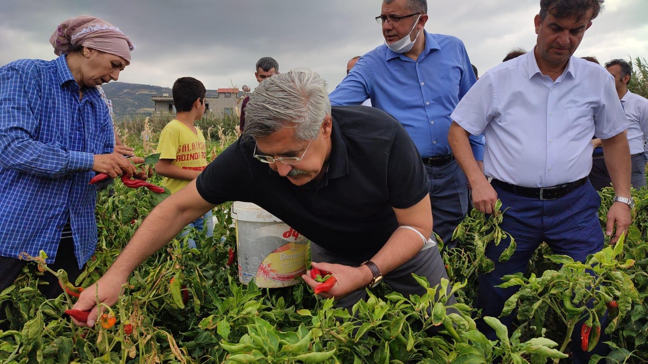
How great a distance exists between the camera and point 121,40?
1.94m

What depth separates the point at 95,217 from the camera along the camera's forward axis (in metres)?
2.24

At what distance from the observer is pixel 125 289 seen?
1.51 metres

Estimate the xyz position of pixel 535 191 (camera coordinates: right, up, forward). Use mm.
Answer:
(1003, -46, 2080)

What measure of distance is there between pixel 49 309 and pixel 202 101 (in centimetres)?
240

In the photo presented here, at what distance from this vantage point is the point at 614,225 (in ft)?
7.38

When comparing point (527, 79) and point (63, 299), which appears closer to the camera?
point (63, 299)

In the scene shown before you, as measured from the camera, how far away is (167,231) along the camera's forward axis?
5.24 feet

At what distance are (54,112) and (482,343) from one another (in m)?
1.83

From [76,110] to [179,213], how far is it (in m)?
0.75

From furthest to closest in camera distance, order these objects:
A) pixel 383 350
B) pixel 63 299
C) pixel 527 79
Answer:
1. pixel 527 79
2. pixel 63 299
3. pixel 383 350

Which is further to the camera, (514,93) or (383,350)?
(514,93)

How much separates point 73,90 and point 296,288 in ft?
4.25

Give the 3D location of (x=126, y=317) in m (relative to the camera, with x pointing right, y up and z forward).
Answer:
(-0.61, -0.41, 1.34)

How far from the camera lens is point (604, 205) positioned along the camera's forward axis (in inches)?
108

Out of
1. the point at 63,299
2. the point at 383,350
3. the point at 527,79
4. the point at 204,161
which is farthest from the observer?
the point at 204,161

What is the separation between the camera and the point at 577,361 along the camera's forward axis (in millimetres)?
1935

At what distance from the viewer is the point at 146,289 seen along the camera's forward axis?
1.51m

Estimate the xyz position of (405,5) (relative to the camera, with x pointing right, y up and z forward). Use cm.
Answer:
(46, 101, 251)

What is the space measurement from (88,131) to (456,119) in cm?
175

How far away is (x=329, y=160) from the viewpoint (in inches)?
62.6

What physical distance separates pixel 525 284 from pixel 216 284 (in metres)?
1.31

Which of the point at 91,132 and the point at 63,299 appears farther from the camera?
the point at 91,132
